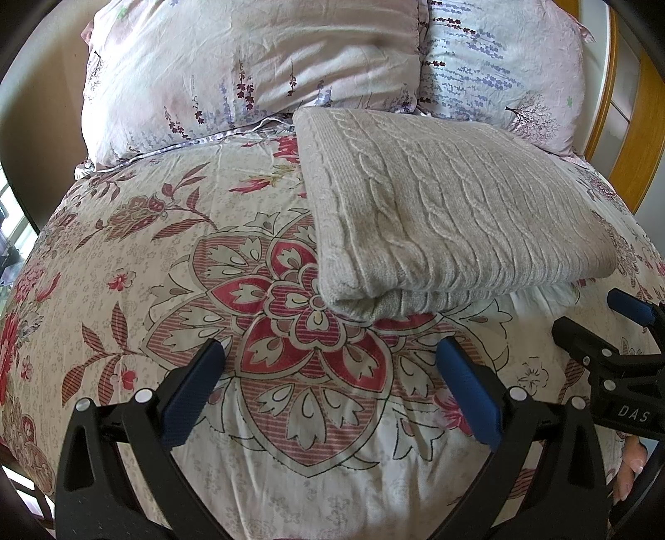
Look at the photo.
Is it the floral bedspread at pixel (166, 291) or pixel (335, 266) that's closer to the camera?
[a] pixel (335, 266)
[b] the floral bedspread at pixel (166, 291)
[a]
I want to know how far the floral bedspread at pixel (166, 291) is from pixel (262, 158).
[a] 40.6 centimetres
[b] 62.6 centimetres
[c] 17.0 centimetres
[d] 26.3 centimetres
[c]
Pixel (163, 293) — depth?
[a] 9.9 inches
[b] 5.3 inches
[b]
